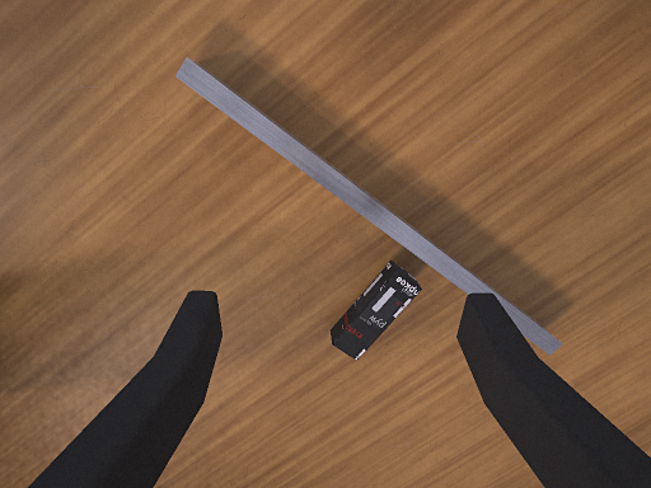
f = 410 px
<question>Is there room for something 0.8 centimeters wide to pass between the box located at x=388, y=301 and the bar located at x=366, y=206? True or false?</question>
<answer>True</answer>
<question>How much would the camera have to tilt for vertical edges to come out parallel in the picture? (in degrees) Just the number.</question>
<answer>71</answer>
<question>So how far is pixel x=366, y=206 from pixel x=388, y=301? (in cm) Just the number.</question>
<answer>6.0</answer>
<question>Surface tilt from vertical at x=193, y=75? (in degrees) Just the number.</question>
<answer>89</answer>
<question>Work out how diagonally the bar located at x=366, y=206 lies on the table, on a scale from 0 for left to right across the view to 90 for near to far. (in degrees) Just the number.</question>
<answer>37</answer>
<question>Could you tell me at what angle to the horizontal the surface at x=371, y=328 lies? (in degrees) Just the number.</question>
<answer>0</answer>
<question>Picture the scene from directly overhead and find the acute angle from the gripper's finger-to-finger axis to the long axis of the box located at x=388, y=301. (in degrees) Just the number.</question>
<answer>53</answer>
